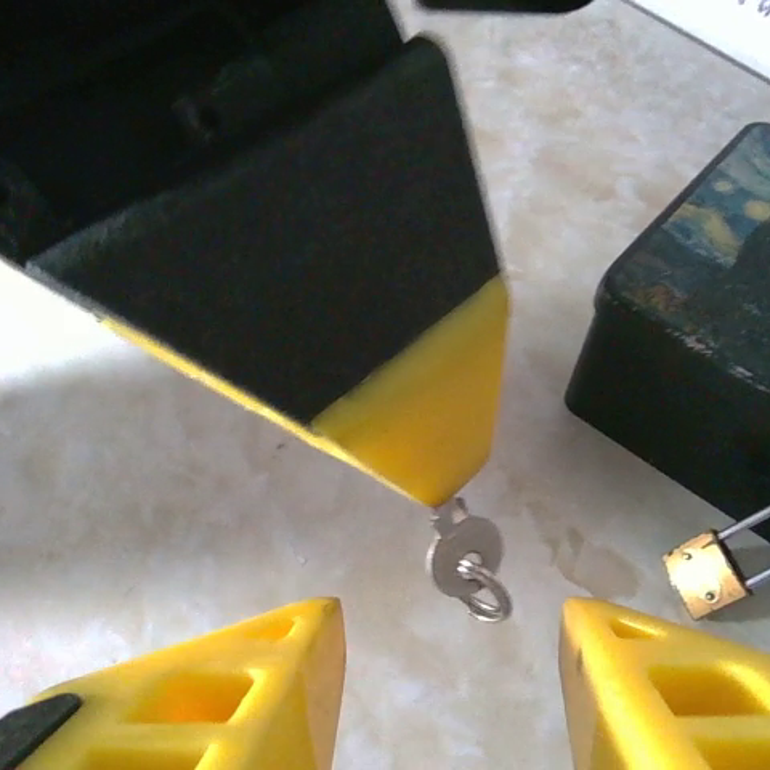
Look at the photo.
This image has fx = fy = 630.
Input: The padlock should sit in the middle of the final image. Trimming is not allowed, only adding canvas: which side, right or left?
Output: Right
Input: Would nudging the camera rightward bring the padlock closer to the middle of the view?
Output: Yes
